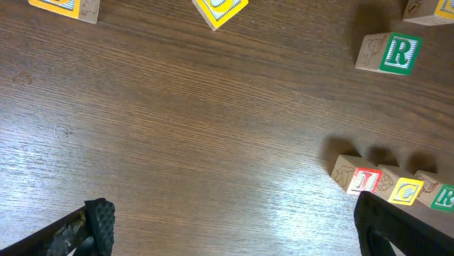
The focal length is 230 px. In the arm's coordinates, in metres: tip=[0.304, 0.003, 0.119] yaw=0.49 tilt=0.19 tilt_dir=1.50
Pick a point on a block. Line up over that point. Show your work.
Block: pixel (390, 49)
Going straight down, the gripper lands at: (212, 123)
Offset right in the image: about 0.144 m
Offset up in the image: about 0.070 m
Image right, in the arm's axes = (cos(yaw), sin(yaw)) = (cos(0.49), sin(0.49)) = (0.882, 0.471)
Image up, in the arm's axes = (-sin(yaw), cos(yaw)) = (-0.471, 0.882)
Move = offset right * image right + offset up * image up = 0.144 * (0.882, 0.471) + 0.070 * (-0.471, 0.882) = (0.094, 0.130) m
Goal = tip + move = (0.304, 0.003) + (0.094, 0.130) = (0.398, 0.133) m
Distance to move = sqrt(0.094^2 + 0.130^2) = 0.160 m
Lined up before moving (within 0.02 m)? 0.160 >= 0.02, so no
